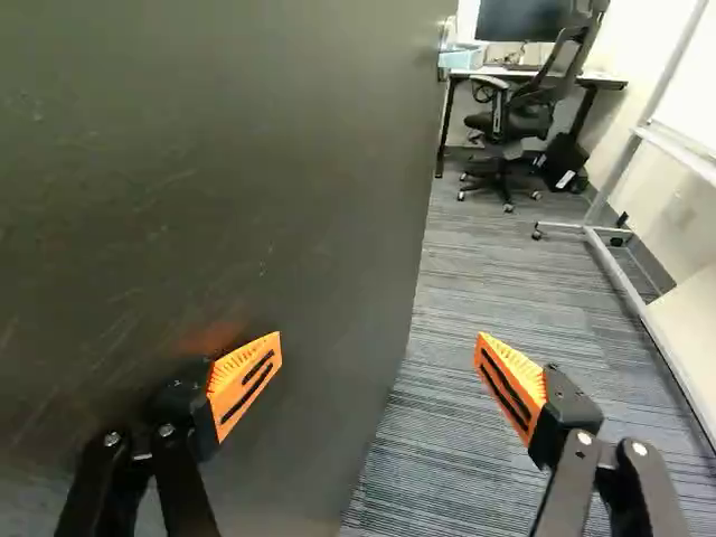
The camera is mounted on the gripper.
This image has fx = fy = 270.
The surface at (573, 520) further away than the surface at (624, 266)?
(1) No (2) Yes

1

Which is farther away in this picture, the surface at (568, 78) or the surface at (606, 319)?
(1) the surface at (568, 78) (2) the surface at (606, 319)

1

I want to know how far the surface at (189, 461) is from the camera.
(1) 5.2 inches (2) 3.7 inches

2

